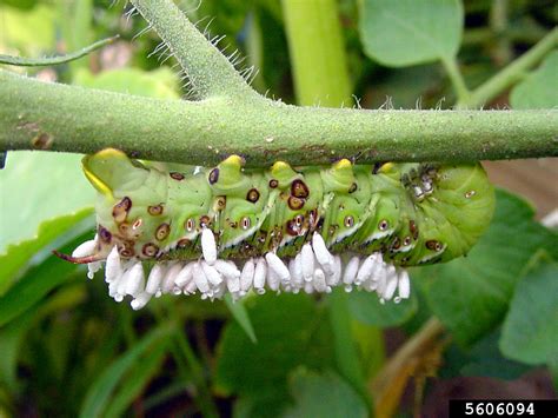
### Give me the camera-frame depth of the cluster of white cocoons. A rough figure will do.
6 in

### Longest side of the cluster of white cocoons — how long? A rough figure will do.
2 in

